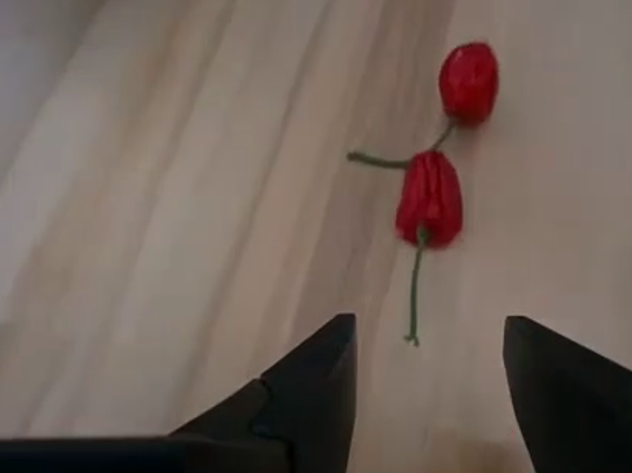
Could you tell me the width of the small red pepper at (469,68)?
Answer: 1.9 cm
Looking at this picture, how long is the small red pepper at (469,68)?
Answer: 2.6 cm
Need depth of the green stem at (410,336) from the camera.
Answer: 14.9 cm
